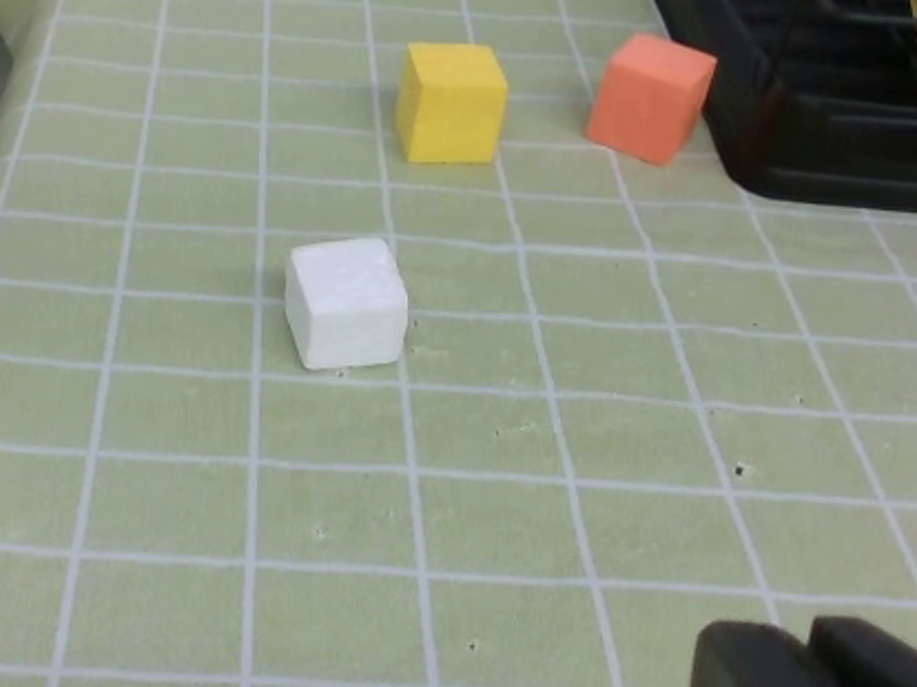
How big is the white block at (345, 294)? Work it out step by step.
Actual span: about 4.3 cm
Edge pixels: (340, 243), (352, 366)
Apparent span = sqrt((352 - 340)^2 + (366 - 243)^2) = 124 px
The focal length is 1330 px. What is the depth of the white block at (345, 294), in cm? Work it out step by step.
Depth = focal length * actual span / apparent span = 1330 * 4.3 / 124 = 46.1 cm
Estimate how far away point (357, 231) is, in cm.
52.8
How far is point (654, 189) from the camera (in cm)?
56.8
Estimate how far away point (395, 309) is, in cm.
44.5
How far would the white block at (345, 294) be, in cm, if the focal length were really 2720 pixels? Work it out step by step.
Depth = focal length * actual span / apparent span = 2720 * 4.3 / 124 = 94.3 cm
